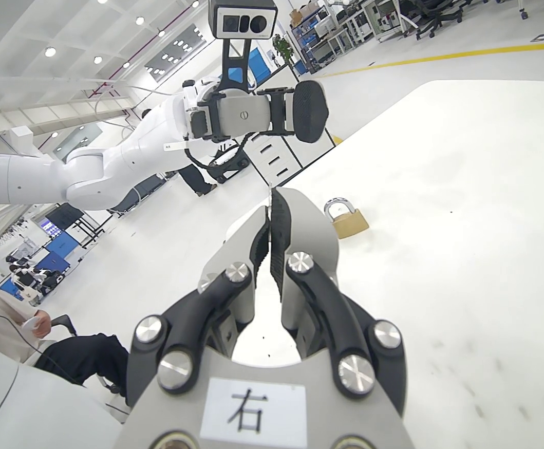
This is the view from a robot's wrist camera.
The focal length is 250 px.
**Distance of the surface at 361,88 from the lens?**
Approximately 11.1 ft

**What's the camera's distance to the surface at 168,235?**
Approximately 11.4 ft

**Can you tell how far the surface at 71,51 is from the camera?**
Approximately 13.5 ft

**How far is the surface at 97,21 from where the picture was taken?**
Approximately 12.8 ft

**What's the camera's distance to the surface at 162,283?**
Approximately 8.2 ft

